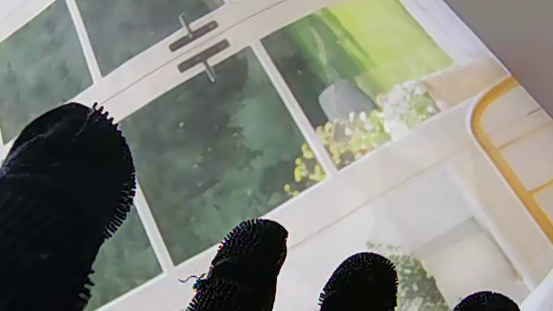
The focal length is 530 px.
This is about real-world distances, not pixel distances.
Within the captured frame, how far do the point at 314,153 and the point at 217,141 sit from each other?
116 mm

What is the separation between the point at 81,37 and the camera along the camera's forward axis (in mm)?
715

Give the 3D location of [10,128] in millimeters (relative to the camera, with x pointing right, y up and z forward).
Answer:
(-349, 36, 690)

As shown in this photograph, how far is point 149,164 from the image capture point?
2.066 ft

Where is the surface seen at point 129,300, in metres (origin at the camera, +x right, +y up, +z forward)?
(-0.154, -0.151, 0.559)

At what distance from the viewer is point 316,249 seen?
1.814 ft

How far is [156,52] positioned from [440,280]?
0.426 meters

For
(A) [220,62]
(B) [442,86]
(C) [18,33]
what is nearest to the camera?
(B) [442,86]

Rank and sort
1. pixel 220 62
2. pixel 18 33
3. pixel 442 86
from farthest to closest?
1. pixel 18 33
2. pixel 220 62
3. pixel 442 86

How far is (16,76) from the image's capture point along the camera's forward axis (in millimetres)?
721

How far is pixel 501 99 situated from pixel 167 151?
0.373 m

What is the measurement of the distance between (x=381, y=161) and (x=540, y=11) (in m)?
0.212

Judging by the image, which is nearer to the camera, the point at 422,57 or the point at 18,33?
the point at 422,57

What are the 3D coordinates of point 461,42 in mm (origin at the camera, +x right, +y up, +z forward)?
(201, 123, 581)

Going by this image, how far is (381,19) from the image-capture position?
616 millimetres

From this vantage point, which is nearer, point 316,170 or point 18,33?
point 316,170

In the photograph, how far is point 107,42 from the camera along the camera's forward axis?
698 millimetres

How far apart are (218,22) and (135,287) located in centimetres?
33.2

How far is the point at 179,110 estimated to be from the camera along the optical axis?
2.112ft

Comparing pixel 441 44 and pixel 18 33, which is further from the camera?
pixel 18 33

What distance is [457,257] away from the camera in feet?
1.670

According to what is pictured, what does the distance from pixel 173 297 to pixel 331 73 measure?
0.297 m

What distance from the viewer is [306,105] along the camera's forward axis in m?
0.600
